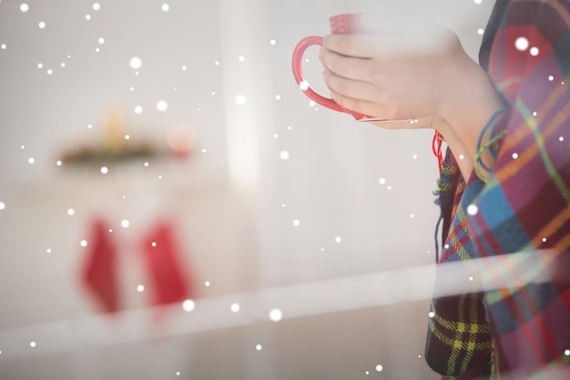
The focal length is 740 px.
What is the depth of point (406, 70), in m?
0.714
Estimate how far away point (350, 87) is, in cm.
72.8
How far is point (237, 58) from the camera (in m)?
1.131
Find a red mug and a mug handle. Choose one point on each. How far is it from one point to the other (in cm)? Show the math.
Red mug: at (312, 40), depth ≈ 76.7 cm
Mug handle: at (301, 78), depth ≈ 78.3 cm
Gap in the image plane ≈ 3.9 cm
Depth gap = 78.3 − 76.7 = 1.6 cm
Total distance = √(gap in the image plane² + depth gap²) = √(3.9² + 1.6²) = 4.2 cm
